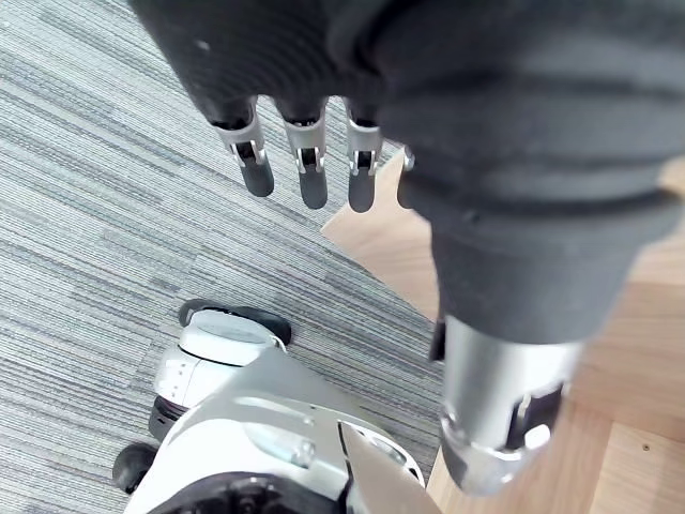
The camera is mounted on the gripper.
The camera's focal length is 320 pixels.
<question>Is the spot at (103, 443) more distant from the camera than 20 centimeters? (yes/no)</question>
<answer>yes</answer>
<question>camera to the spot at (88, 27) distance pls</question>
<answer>Approximately 54.5 centimeters.</answer>
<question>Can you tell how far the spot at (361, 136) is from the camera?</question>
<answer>The depth is 12.1 centimeters.</answer>
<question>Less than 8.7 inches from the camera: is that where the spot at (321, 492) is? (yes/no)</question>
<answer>yes</answer>
